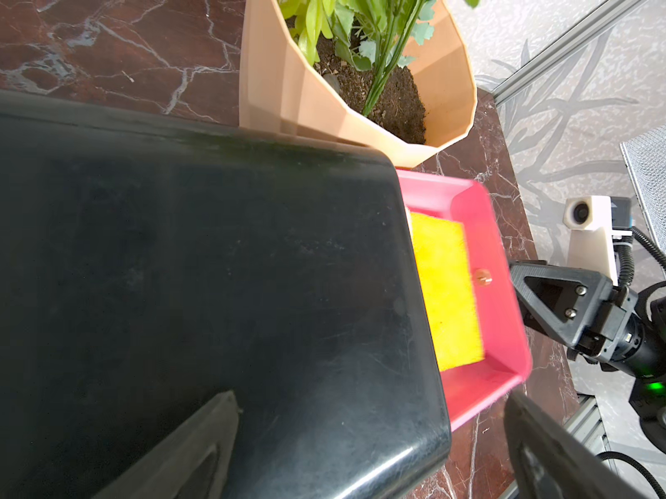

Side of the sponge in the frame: right.
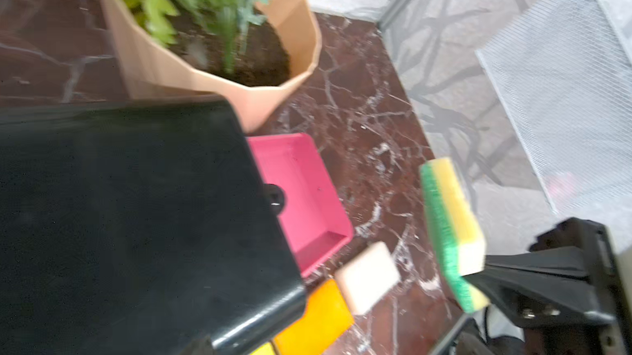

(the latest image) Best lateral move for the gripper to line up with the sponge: right.
